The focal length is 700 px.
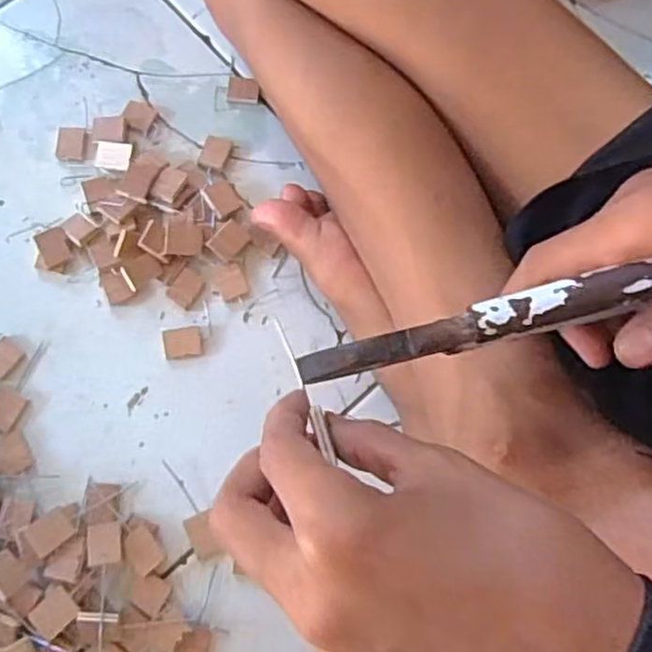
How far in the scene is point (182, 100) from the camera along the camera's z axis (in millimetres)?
490

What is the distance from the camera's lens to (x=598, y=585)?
8.88 inches

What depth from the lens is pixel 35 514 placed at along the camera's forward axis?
0.42 meters

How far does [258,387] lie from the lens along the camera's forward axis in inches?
18.12

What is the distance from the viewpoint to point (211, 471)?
44.5 cm

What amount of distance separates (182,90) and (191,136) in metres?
0.04

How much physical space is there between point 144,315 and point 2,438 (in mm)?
117

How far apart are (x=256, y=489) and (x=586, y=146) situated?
0.26m

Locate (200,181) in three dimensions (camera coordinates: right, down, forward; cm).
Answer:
(-8.7, -10.0, 46.9)

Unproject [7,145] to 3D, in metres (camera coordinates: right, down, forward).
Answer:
(-0.229, -0.129, 0.470)

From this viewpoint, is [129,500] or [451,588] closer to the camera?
[451,588]

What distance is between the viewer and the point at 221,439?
0.45 m

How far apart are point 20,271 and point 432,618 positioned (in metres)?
0.35

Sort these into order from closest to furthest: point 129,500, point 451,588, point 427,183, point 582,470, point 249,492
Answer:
point 451,588, point 249,492, point 582,470, point 427,183, point 129,500

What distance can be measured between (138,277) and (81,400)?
8.7cm

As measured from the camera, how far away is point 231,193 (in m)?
0.47

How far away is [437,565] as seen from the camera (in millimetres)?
217

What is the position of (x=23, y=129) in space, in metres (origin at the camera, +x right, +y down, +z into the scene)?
(-0.219, -0.142, 0.472)

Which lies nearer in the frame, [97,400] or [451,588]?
[451,588]

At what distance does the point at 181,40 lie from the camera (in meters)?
0.50

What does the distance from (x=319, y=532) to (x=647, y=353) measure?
0.522ft

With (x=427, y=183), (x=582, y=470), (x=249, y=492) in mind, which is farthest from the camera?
(x=427, y=183)

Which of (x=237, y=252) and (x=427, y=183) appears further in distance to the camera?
(x=237, y=252)
